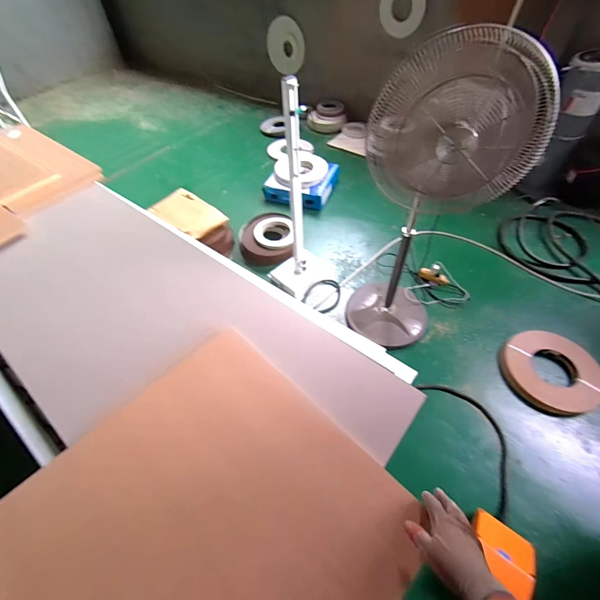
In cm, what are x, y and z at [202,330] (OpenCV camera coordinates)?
(-26.6, 8.3, 88.2)

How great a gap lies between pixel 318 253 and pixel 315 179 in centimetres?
66.6

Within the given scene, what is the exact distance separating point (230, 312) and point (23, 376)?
0.527 metres

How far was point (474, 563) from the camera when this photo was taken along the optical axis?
462 millimetres

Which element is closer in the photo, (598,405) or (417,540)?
(417,540)

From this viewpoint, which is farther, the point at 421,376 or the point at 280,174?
the point at 280,174

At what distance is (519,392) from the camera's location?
59.18 inches

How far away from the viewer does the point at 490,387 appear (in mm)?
1526

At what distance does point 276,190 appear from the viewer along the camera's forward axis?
2359 millimetres

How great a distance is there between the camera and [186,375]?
81.3 cm

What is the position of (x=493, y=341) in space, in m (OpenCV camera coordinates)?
(1.000, 0.217, 1.675)

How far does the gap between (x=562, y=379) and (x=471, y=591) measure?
1.477 m

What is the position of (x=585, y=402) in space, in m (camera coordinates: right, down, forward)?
(1.295, 0.464, 1.469)

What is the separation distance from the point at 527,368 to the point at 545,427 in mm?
262

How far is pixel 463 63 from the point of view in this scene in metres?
0.857

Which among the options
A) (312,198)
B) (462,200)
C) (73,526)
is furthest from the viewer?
(312,198)

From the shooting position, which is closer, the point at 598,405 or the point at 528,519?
the point at 528,519

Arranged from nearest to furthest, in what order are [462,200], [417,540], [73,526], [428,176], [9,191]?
1. [417,540]
2. [73,526]
3. [428,176]
4. [462,200]
5. [9,191]

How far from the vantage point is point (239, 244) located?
82.19 inches

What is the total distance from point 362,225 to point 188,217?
1.189 m

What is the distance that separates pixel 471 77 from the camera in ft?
2.880

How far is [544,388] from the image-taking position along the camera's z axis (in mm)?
1486

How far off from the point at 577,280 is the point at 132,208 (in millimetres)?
2433
